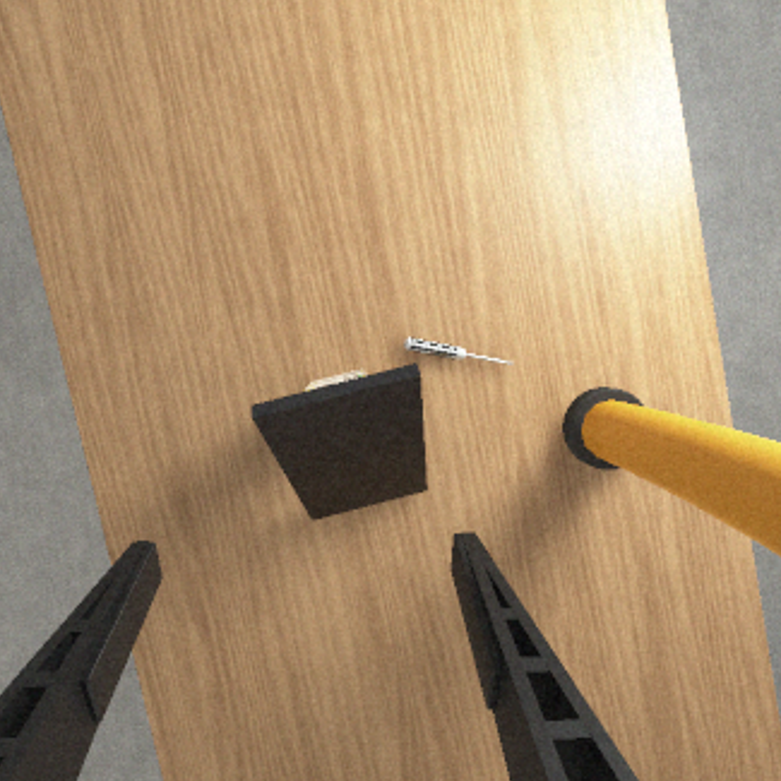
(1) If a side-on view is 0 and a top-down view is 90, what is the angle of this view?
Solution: 83°.
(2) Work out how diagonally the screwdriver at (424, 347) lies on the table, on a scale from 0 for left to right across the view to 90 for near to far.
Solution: 11°.
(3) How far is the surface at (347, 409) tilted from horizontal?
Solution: 50°.
